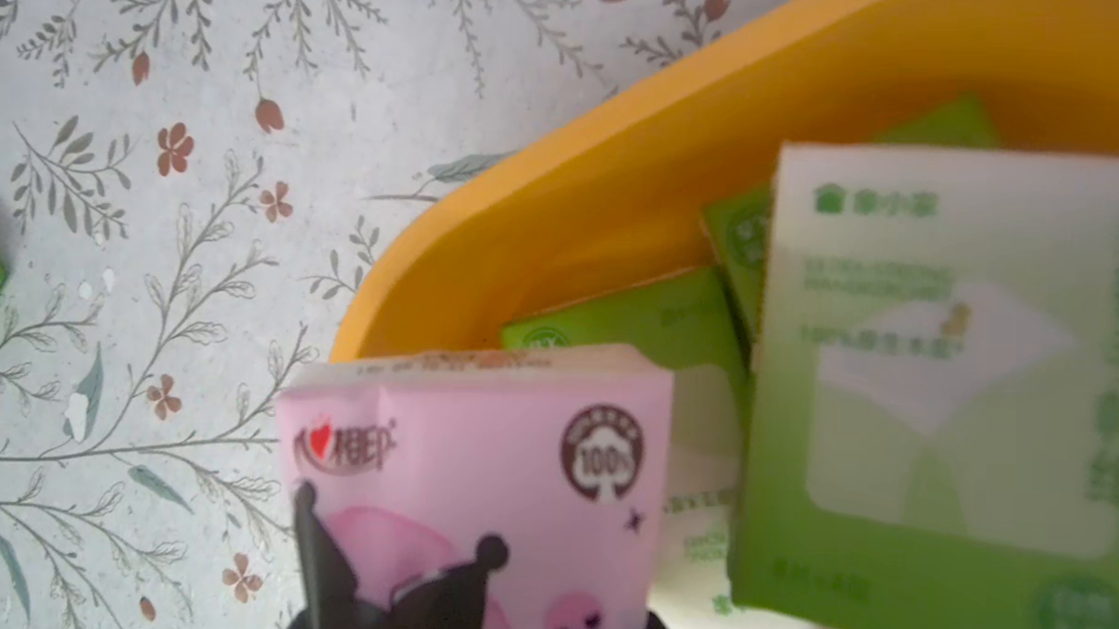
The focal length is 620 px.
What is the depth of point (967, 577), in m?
0.09
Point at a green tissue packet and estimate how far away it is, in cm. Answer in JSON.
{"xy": [974, 280], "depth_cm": 9.2}
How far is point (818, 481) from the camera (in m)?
0.10
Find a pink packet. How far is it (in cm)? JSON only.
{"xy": [467, 612], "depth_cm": 7.3}
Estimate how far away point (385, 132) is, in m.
0.19
